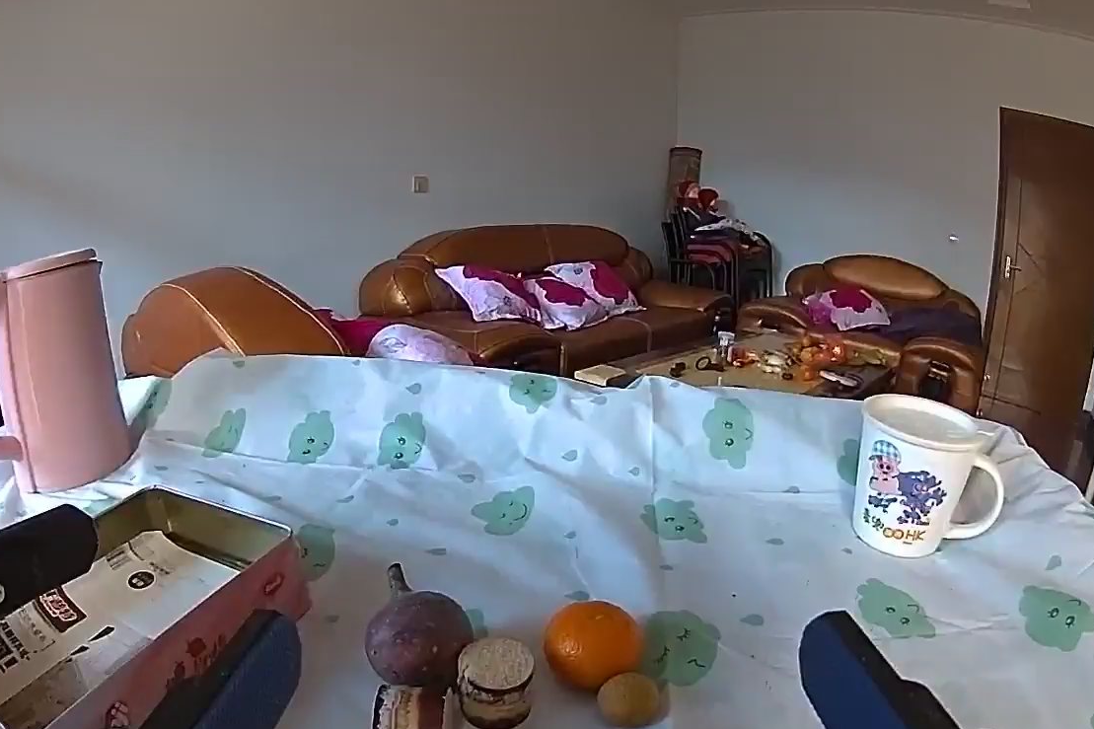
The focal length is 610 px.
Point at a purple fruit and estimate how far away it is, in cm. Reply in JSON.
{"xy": [417, 635], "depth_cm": 25.2}
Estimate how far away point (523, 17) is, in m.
3.087
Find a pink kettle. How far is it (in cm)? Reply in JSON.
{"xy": [60, 404], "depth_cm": 42.5}
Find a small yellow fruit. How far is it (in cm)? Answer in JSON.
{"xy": [630, 698], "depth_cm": 24.9}
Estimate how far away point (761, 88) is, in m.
3.924
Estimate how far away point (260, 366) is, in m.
0.581
